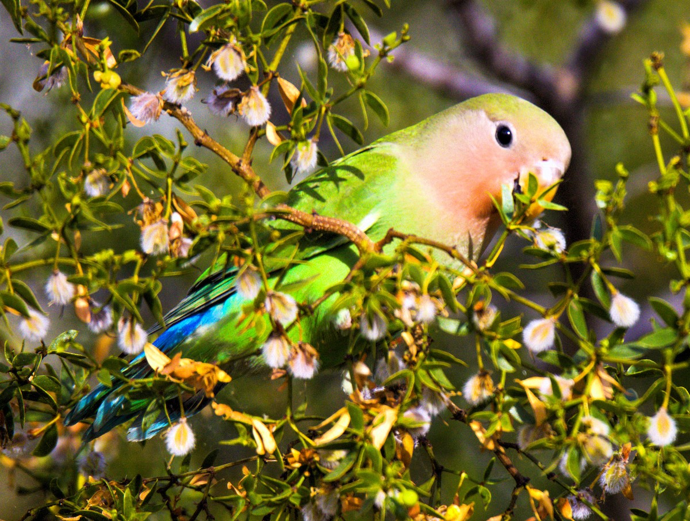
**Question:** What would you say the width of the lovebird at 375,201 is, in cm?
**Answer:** 6

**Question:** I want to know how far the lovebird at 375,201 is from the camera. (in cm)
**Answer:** 31

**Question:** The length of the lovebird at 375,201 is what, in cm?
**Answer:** 17

